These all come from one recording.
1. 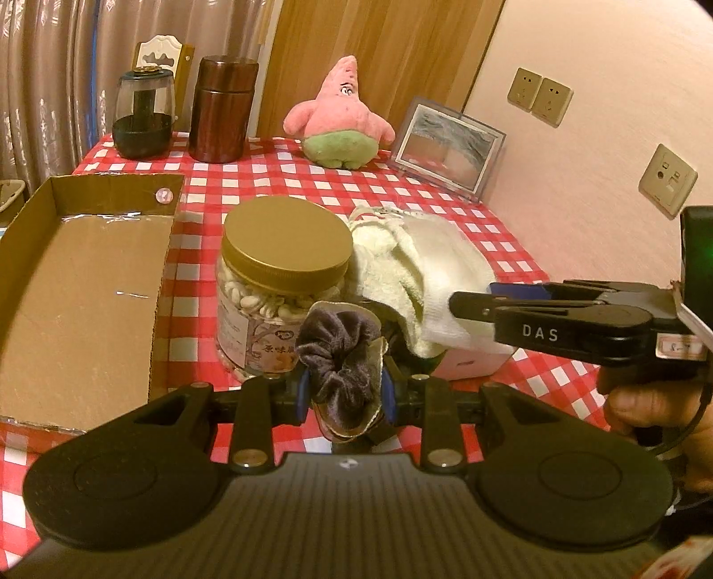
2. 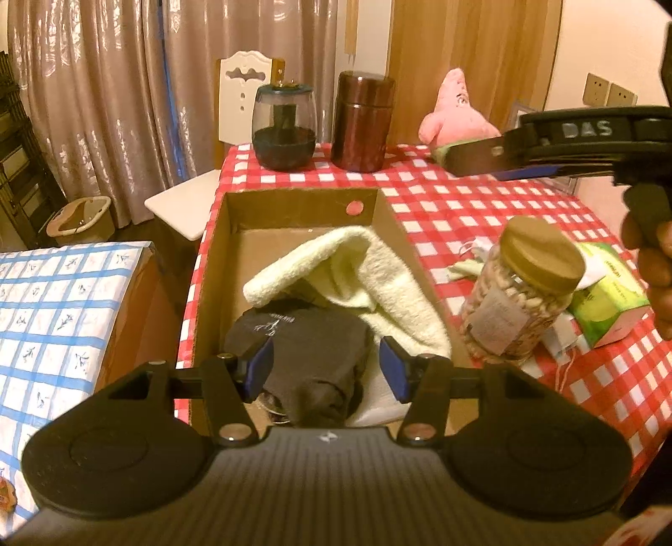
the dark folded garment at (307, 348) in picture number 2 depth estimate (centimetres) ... 24.9
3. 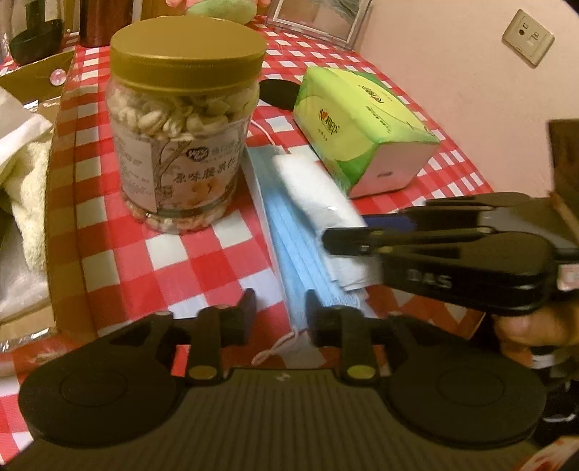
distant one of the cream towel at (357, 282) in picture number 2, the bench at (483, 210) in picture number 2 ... bench
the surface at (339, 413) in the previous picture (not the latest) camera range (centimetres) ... 21.6
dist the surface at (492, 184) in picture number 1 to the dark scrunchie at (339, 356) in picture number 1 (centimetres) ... 68.8
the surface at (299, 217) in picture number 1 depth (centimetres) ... 23.6
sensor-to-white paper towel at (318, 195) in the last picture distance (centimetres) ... 18.5
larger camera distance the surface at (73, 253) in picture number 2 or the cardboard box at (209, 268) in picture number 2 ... surface at (73, 253) in picture number 2
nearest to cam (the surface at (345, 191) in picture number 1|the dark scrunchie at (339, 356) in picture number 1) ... dark scrunchie at (339, 356) in picture number 1
